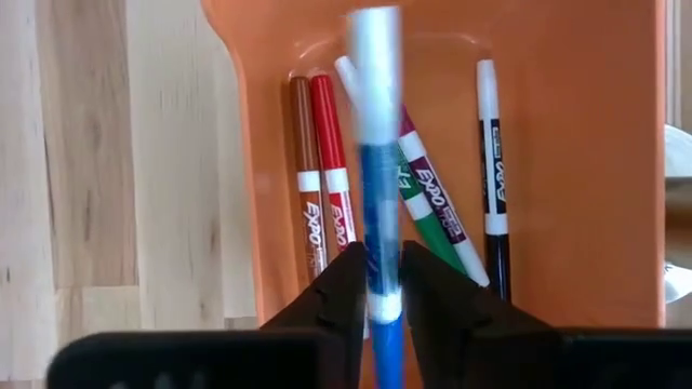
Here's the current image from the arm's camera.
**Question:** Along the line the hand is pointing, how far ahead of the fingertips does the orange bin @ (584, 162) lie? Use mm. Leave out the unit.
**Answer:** 43

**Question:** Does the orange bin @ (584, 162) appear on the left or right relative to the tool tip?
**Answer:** right

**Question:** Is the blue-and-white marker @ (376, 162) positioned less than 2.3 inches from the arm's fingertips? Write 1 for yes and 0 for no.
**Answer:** 1

